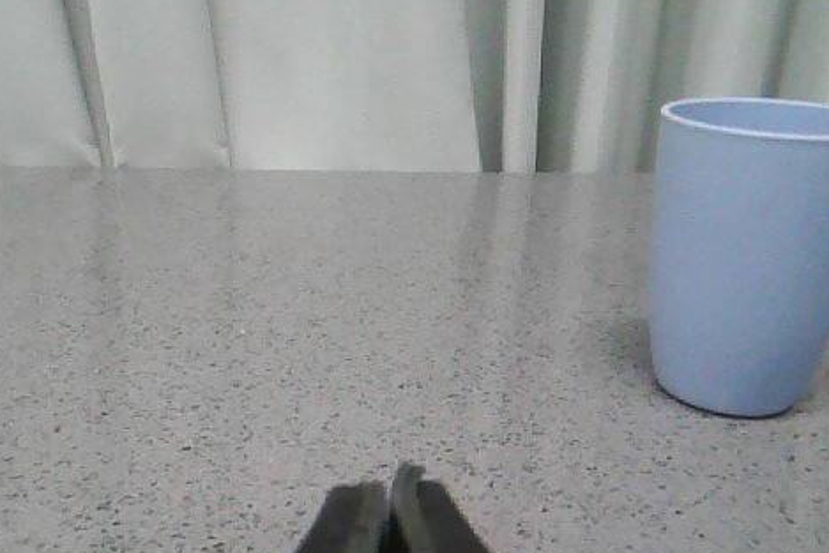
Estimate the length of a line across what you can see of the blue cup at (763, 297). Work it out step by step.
Physical size ~ 12.1 cm
Edges: (752, 417), (784, 99)
Size in the image = sqrt((784 - 752)**2 + (417 - 99)**2) = 320 px
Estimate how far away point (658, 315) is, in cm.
33.1
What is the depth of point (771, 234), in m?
0.282
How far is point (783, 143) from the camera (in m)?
0.267
